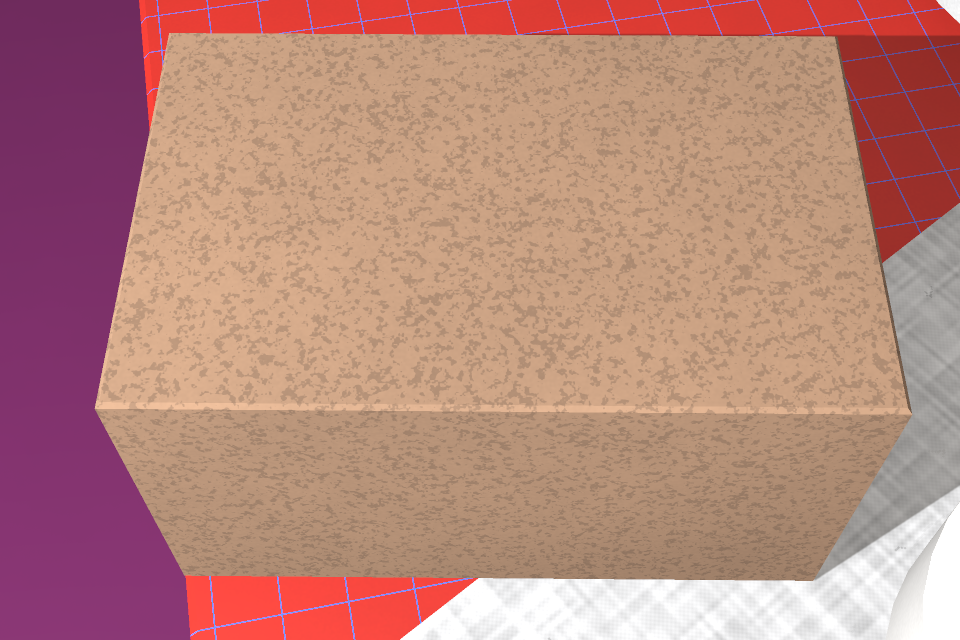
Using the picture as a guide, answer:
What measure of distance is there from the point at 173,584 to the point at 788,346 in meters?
0.784

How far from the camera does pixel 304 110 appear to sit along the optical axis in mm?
240

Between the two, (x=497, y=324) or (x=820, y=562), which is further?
(x=820, y=562)

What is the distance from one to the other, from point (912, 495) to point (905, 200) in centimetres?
8.4

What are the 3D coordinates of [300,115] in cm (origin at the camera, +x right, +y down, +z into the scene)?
(-3.4, -3.9, 24.0)

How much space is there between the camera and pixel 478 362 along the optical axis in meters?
0.210

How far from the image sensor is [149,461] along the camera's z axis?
223 millimetres

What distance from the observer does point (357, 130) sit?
0.780 ft

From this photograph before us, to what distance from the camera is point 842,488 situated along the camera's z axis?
229mm

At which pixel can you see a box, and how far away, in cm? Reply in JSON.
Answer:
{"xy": [503, 308], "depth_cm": 21.6}

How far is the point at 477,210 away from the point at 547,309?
2.4cm

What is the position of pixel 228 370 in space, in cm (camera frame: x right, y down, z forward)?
(-4.2, 0.8, 20.9)

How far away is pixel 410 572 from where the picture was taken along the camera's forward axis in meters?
0.266

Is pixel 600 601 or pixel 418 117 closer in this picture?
pixel 418 117

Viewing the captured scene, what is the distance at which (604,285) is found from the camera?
0.218 meters

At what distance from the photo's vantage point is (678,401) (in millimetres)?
206

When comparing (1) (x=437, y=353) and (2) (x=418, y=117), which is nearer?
(1) (x=437, y=353)

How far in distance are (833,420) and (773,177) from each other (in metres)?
0.049
